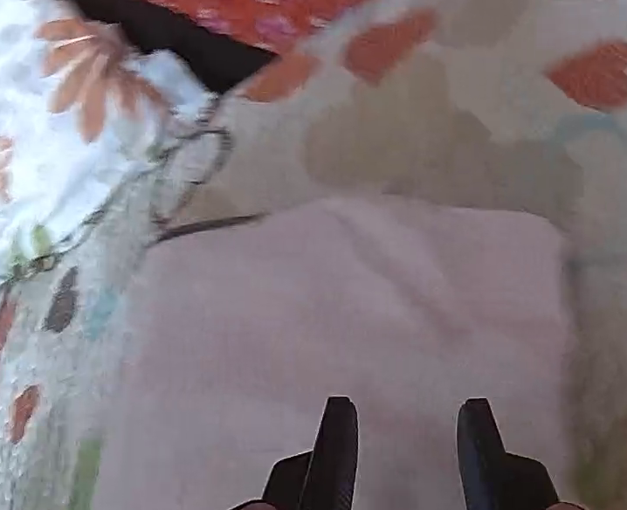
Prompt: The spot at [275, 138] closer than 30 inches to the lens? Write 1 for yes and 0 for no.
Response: 1

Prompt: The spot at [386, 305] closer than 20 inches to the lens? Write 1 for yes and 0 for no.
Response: 1

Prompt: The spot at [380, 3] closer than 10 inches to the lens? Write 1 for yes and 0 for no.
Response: 0

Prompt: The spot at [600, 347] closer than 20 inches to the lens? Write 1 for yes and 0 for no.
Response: 1

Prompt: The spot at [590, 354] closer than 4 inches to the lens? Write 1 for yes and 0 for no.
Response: 0

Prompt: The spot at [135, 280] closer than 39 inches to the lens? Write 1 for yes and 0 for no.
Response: 1

